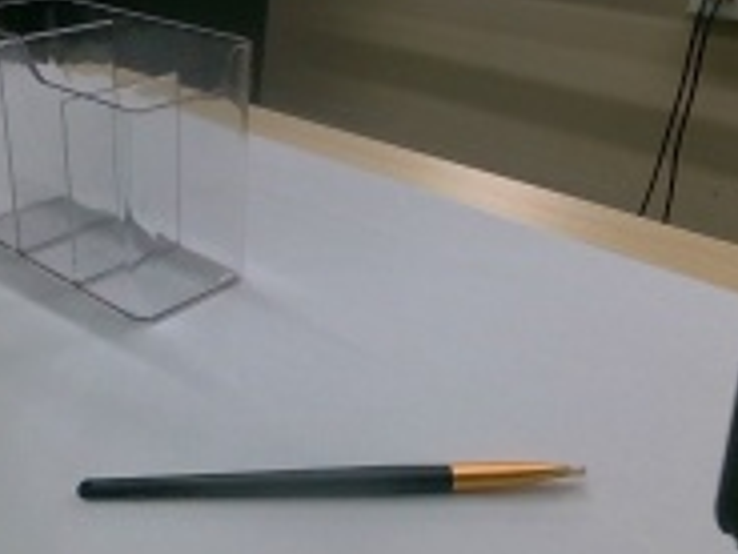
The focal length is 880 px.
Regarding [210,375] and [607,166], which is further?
[607,166]

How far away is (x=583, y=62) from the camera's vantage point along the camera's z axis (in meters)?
1.533

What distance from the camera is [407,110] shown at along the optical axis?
1.727 metres

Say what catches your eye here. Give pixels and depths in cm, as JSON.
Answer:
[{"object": "organiser", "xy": [98, 150], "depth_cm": 30.7}]

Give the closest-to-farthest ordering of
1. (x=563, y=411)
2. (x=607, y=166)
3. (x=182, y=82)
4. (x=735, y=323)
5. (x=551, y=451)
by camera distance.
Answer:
(x=551, y=451) → (x=563, y=411) → (x=182, y=82) → (x=735, y=323) → (x=607, y=166)

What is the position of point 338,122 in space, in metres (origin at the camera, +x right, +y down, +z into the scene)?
(-0.068, -0.315, 1.807)

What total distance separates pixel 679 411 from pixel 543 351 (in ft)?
0.165

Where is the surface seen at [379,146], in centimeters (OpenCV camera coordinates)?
(0.4, -8.7, 59.3)

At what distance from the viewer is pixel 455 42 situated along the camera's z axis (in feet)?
5.342

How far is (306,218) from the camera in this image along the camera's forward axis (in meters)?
0.431

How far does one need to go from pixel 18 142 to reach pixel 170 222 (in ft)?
0.245

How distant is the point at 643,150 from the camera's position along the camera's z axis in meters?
1.543

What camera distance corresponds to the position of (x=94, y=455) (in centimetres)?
26.0

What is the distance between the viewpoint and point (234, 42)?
0.329 metres

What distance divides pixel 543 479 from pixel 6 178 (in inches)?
9.56

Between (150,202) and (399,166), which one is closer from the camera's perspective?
(150,202)

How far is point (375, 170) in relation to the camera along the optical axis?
1.829 feet

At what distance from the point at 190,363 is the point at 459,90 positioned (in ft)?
4.632
